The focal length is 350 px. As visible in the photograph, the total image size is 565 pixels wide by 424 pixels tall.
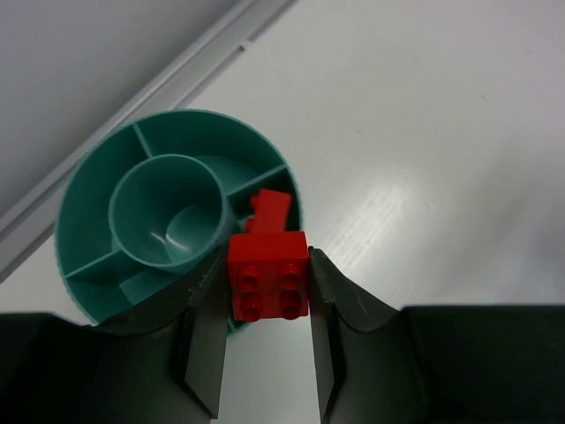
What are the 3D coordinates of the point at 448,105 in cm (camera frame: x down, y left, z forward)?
(-10.5, -16.0, 33.8)

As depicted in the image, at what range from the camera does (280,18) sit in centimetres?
36.3

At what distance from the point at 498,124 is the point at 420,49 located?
11.0 centimetres

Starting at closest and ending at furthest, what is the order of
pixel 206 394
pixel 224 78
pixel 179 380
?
1. pixel 179 380
2. pixel 206 394
3. pixel 224 78

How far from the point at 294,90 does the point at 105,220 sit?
20.8cm

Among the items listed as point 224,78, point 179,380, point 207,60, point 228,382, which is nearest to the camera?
point 179,380

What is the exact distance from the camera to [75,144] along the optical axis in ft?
1.134

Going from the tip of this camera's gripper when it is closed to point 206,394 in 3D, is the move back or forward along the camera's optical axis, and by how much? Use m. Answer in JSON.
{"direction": "back", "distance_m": 0.055}

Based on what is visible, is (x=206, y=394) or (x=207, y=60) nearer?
(x=206, y=394)

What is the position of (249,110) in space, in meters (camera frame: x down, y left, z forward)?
(-0.098, 0.035, 0.332)

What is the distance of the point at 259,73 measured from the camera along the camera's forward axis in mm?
343

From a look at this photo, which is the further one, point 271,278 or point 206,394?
point 271,278

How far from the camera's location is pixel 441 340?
3.2cm

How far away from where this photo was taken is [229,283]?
0.437 ft

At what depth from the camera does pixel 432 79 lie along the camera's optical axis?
0.346 metres

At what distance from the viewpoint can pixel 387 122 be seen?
0.332 meters

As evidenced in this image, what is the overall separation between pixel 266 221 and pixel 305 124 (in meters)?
0.154

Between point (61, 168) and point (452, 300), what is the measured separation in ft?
1.246

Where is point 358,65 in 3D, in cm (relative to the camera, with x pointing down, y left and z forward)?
(-14.8, -7.4, 34.8)

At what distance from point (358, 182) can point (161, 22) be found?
24.8 cm

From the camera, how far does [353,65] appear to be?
1.142ft

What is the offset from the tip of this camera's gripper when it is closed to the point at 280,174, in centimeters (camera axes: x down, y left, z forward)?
(-4.2, -0.3, 7.0)

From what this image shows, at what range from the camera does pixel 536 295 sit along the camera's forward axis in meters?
0.291

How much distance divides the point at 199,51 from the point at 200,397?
1.197 ft

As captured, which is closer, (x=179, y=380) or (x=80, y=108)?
(x=179, y=380)

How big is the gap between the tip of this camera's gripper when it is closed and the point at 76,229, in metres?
0.143

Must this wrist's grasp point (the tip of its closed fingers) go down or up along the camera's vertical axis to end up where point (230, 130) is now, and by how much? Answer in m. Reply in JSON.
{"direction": "up", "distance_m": 0.075}
